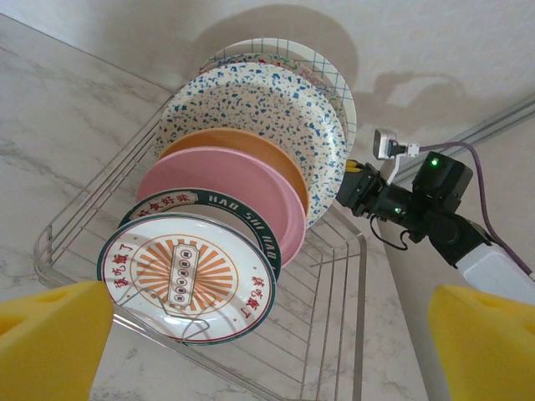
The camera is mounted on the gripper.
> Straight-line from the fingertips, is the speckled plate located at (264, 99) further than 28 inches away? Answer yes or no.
No.
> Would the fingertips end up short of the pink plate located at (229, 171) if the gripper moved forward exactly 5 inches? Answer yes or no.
Yes.
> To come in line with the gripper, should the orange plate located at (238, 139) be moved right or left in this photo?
Right.
